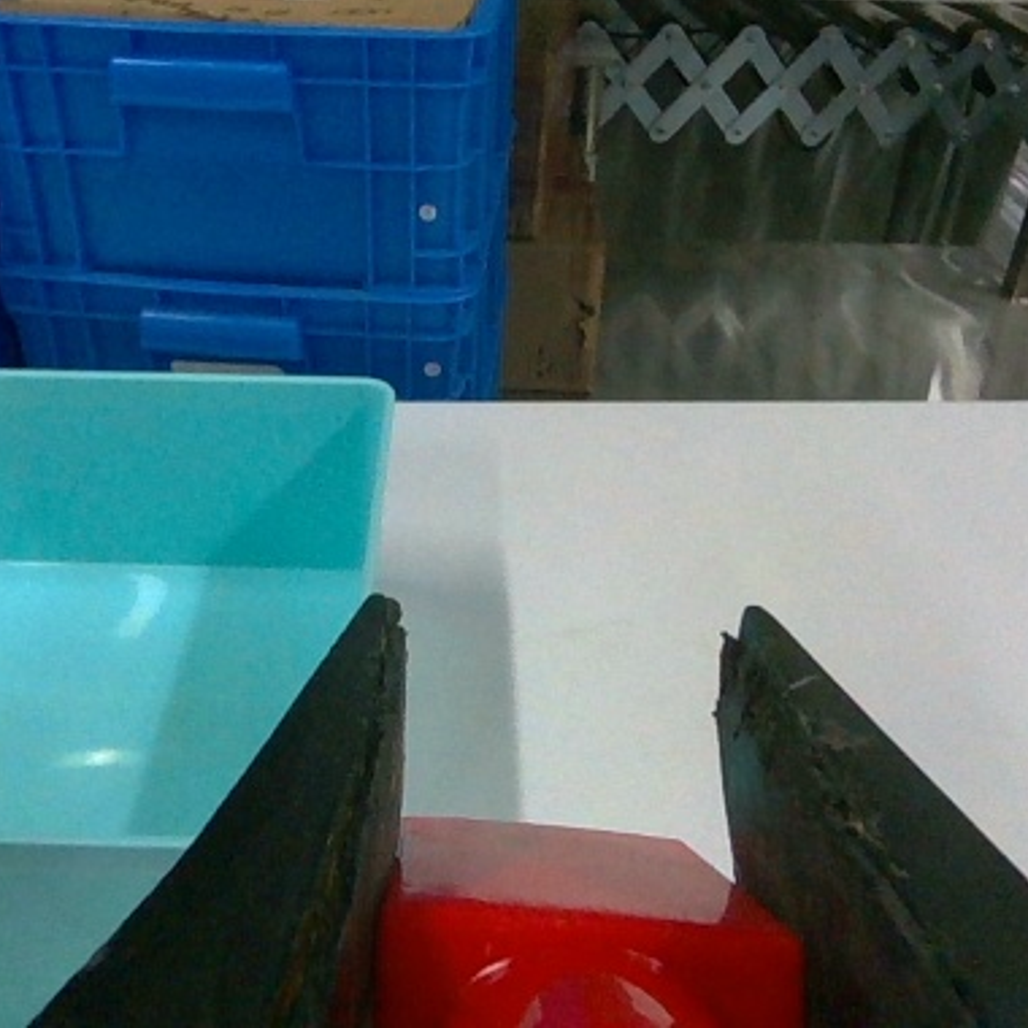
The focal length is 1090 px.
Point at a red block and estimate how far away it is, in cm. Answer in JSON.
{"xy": [515, 926], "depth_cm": 7.3}
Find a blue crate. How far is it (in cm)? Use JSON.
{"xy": [171, 150], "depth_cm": 64.9}
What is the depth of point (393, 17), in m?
0.693
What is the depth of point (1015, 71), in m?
1.526
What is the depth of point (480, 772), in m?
0.412
